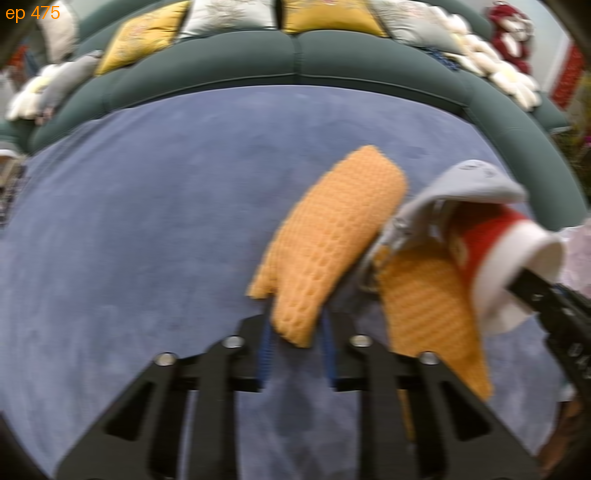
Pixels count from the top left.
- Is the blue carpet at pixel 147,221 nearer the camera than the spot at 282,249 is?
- No.
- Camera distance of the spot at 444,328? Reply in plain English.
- From where the picture was taken, the spot at 444,328 is about 105 mm away.
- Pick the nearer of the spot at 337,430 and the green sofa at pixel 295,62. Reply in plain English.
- Between the spot at 337,430 and the green sofa at pixel 295,62, the one closer to the camera is the spot at 337,430.
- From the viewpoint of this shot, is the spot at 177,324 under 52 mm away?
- No.
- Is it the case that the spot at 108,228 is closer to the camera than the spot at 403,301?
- No.
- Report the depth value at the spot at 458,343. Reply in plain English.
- In this image, the depth of the spot at 458,343 is roughly 98 mm.
